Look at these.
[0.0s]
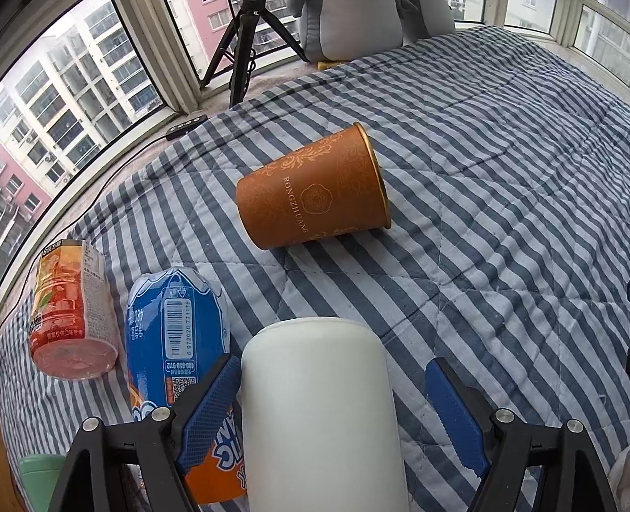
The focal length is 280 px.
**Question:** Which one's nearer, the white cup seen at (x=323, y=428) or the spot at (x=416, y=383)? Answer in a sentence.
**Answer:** Between the white cup seen at (x=323, y=428) and the spot at (x=416, y=383), the one more in the foreground is the white cup seen at (x=323, y=428).

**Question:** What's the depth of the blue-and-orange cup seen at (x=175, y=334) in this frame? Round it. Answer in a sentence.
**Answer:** The blue-and-orange cup seen at (x=175, y=334) sits 5 in from the camera.

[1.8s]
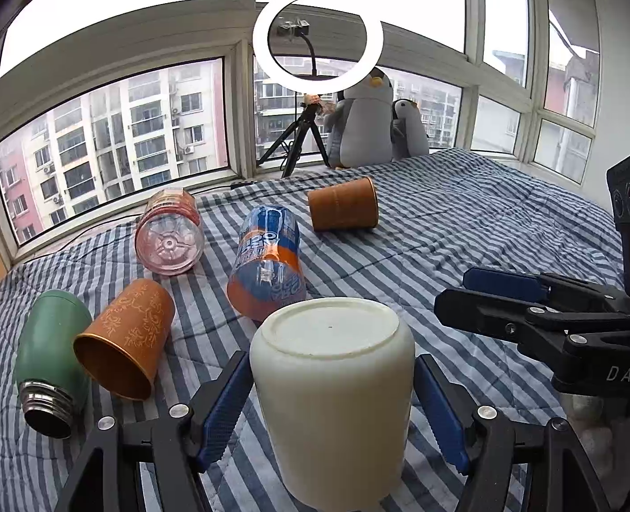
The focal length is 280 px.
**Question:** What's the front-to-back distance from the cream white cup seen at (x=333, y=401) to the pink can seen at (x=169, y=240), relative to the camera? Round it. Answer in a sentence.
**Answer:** Relative to the camera, the pink can seen at (x=169, y=240) is deeper than the cream white cup seen at (x=333, y=401) by 8 in.

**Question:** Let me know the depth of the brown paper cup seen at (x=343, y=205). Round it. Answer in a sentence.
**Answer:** By my estimate, the brown paper cup seen at (x=343, y=205) is 14 in from the camera.

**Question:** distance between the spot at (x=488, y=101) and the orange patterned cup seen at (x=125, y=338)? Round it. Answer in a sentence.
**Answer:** Between the spot at (x=488, y=101) and the orange patterned cup seen at (x=125, y=338), the distance is 59 in.

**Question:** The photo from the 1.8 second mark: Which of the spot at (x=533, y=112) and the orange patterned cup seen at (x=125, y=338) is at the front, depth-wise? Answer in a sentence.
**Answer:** Comparing how far the spot at (x=533, y=112) and the orange patterned cup seen at (x=125, y=338) are from the camera, the nearer is the orange patterned cup seen at (x=125, y=338).

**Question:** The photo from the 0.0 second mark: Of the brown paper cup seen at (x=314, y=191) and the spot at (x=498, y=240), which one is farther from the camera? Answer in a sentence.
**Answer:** Given the spot at (x=498, y=240) and the brown paper cup seen at (x=314, y=191), the farther one from the lens is the spot at (x=498, y=240).

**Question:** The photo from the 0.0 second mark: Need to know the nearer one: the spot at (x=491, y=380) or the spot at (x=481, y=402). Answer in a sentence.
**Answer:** Of the spot at (x=491, y=380) and the spot at (x=481, y=402), the lower depth value goes to the spot at (x=481, y=402).

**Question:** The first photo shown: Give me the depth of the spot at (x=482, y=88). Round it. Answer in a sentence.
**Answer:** The distance from the camera to the spot at (x=482, y=88) comes out to 11 in.

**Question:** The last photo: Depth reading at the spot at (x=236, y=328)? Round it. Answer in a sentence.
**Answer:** The camera sees the spot at (x=236, y=328) at a depth of 9 in.

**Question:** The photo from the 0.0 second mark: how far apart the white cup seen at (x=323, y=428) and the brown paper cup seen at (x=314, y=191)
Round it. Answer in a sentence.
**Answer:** The distance from the white cup seen at (x=323, y=428) to the brown paper cup seen at (x=314, y=191) is 5 in.

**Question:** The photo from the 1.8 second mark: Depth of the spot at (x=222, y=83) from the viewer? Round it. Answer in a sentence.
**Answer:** The distance from the camera to the spot at (x=222, y=83) comes out to 21 in.

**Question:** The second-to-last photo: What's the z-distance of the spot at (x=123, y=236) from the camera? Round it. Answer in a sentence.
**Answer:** The spot at (x=123, y=236) is at a depth of 10 in.

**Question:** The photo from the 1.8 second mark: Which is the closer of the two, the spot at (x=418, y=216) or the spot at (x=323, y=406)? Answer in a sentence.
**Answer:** Between the spot at (x=418, y=216) and the spot at (x=323, y=406), the one that comes first in depth is the spot at (x=323, y=406).

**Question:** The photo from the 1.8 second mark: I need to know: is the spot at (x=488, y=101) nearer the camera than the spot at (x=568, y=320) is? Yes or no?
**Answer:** No

